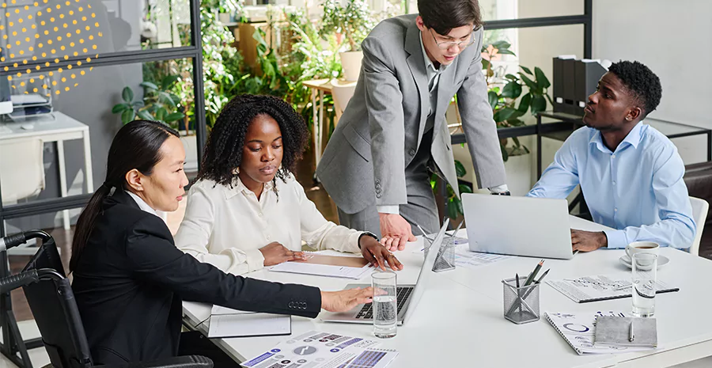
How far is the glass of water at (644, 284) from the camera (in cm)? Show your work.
Endpoints: (644, 251), (644, 317)
Actual span ≈ 14.6 cm
Span in the image = 317 - 251 = 66 px
Focal length ≈ 800 px
Distance from the camera = focal length * actual span / span in the image = 800 * 14.6 / 66 = 177.0 cm
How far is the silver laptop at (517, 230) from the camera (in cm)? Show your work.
Endpoints: (464, 222), (570, 230)
Actual span ≈ 29.3 cm
Span in the image = sqrt((570 - 464)^2 + (230 - 222)^2) = 106 px
Distance from the camera = focal length * actual span / span in the image = 800 * 29.3 / 106 = 221.1 cm
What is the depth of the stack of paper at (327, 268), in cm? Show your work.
Endpoints: (269, 267), (369, 274)
Actual span ≈ 27.8 cm
Span in the image = sqrt((369 - 269)^2 + (274 - 267)^2) = 100 px
Distance from the camera = focal length * actual span / span in the image = 800 * 27.8 / 100 = 222.4 cm
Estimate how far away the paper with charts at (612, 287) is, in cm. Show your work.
Endpoints: (546, 282), (679, 289)
Actual span ≈ 32.9 cm
Span in the image = sqrt((679 - 546)^2 + (289 - 282)^2) = 133 px
Distance from the camera = focal length * actual span / span in the image = 800 * 32.9 / 133 = 197.9 cm
